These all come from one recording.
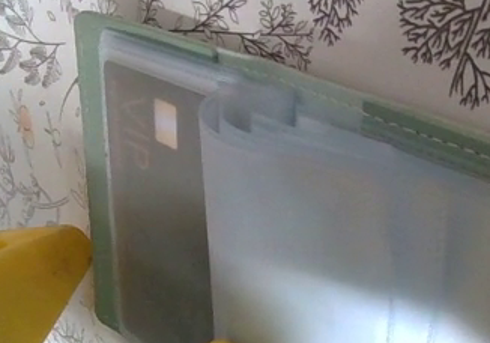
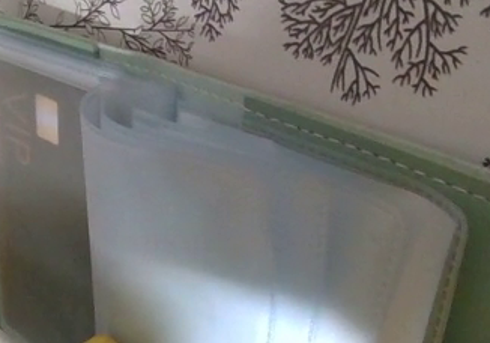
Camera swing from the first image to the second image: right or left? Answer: Right
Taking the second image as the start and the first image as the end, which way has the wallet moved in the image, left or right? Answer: Right
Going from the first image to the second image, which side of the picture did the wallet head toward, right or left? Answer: Left
